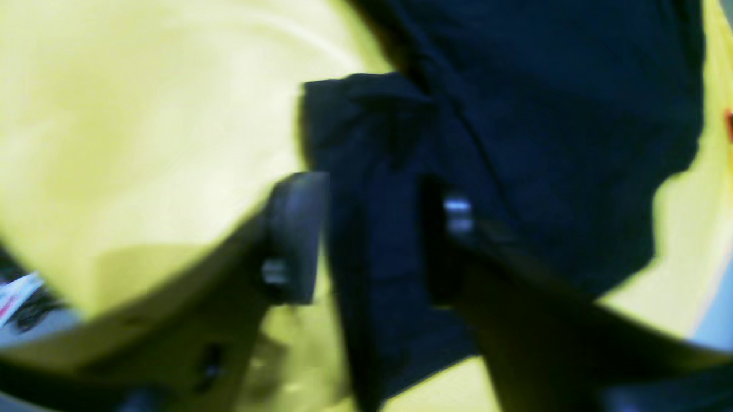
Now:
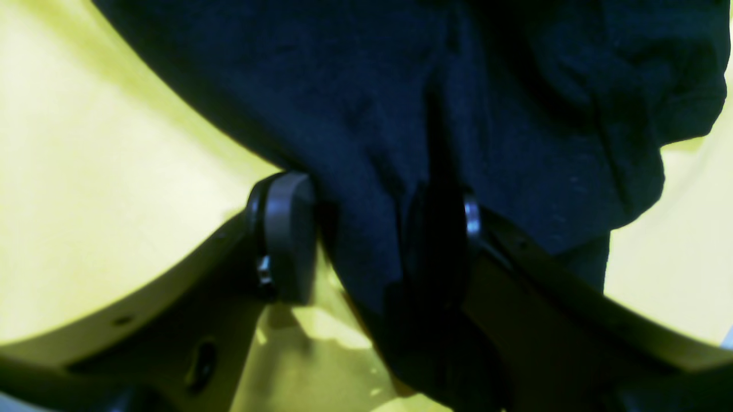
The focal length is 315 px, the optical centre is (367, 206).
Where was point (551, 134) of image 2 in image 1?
[556, 258]
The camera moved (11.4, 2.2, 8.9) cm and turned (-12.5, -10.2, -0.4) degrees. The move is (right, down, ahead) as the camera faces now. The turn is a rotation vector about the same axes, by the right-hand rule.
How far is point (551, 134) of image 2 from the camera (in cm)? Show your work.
Match in image 1: (556, 258)
Lens distortion: small
With the camera's turn undone = (556, 258) rotated by (12.5, 10.2, 0.4) degrees = (639, 193)
Disparity in x = 639 - 551 = 88 px
Pixels from centre = 639 - 367 = 272 px
Depth = (focal length * move right - pixels from centre * move ahead) / disparity = (315 * 11.4 - 272 * 8.9) / 88 = (3591 - 2420.8) / 88 = 1170.2 / 88 = 13.3 cm
